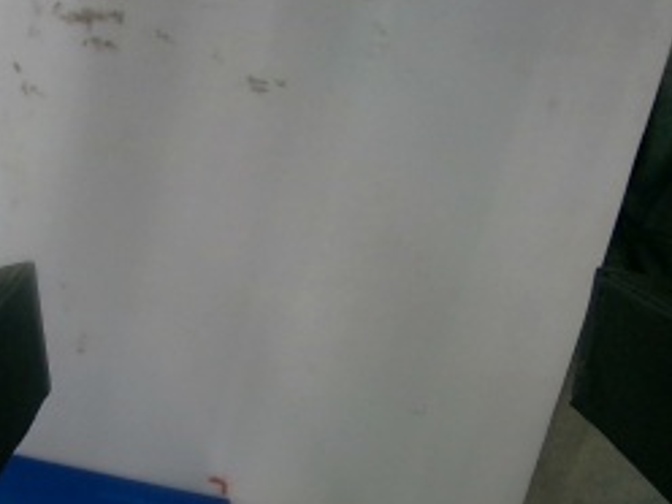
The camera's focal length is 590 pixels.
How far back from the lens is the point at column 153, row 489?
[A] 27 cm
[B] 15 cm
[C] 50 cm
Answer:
A
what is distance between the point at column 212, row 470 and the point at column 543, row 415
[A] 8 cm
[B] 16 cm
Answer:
B
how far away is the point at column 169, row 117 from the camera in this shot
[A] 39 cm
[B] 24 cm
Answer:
B
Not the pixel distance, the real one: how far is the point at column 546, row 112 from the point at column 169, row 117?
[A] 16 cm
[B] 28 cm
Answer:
A
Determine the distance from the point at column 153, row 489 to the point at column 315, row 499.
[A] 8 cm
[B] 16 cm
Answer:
A
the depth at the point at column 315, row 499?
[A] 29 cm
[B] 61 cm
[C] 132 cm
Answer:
A
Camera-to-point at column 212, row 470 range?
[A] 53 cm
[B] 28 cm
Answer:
B
